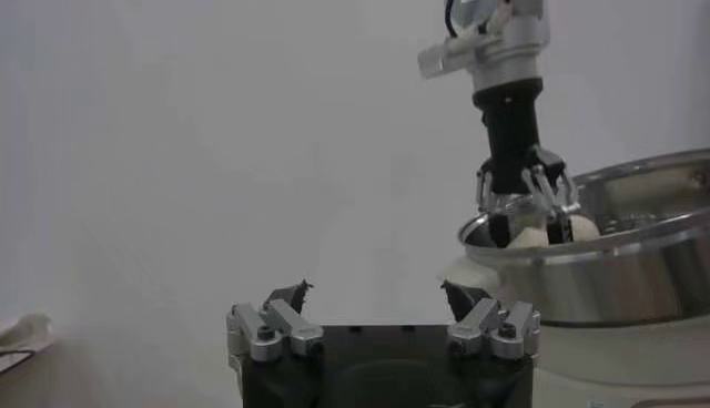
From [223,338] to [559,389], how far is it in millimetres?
525

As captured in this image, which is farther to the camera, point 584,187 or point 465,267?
point 584,187

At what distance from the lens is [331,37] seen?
62.9cm

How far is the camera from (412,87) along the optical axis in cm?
65.7

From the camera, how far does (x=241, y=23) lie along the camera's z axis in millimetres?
605

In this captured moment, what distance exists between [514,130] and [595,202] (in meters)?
0.215

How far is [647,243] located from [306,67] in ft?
1.768

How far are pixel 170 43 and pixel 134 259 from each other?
0.361 metres

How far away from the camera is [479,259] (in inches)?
13.91

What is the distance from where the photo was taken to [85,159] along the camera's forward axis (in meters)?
0.584

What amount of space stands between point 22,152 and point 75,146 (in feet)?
0.254

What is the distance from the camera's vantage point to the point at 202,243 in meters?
0.619

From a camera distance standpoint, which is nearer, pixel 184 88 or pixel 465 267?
pixel 465 267

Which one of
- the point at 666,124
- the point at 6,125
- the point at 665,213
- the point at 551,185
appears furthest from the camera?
the point at 666,124

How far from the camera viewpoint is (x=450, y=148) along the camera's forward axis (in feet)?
2.214

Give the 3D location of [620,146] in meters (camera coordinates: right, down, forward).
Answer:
(0.530, -0.118, 0.727)

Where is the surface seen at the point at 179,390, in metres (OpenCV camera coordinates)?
(-0.311, 0.323, 0.632)

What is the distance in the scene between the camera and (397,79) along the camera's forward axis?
2.139ft

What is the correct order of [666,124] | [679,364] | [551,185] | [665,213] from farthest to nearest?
1. [666,124]
2. [665,213]
3. [551,185]
4. [679,364]

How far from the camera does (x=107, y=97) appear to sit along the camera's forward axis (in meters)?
0.582

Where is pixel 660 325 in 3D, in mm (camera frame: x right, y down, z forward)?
(226, 89, 269)

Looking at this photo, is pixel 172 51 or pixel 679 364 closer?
pixel 679 364

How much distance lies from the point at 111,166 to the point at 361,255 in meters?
0.442
